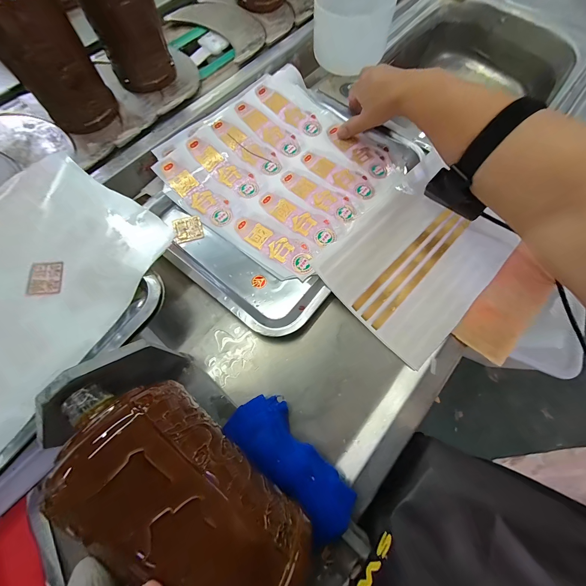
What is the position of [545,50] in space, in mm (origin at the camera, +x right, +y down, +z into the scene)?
(508, -488, 542)

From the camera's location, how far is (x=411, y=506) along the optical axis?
188 millimetres

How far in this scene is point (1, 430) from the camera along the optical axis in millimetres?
235

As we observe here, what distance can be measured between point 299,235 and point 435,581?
0.319m

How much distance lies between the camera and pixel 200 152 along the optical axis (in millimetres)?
378

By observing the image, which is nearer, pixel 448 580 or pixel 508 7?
pixel 448 580

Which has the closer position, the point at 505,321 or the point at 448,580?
the point at 448,580

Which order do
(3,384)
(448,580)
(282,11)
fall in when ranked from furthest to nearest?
1. (282,11)
2. (3,384)
3. (448,580)

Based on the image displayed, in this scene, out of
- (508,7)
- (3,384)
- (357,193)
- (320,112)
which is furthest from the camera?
(508,7)

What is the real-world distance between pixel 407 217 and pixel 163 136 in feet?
1.150

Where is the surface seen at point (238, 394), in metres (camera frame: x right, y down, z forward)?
(-0.059, 0.110, 0.292)

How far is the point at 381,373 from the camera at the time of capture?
29.8 cm

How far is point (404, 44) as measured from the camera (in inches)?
22.01

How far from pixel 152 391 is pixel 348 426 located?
0.652 feet

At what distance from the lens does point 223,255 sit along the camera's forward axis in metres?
0.348

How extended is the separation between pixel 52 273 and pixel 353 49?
532mm

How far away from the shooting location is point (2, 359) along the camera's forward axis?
25.7 cm

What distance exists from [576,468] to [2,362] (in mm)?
453

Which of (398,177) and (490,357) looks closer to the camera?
(490,357)

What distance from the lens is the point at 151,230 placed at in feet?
0.973

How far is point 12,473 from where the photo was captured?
0.226 m

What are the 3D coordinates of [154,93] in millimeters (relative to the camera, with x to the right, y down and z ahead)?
(-212, -307, 413)

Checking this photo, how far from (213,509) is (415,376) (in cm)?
23.2
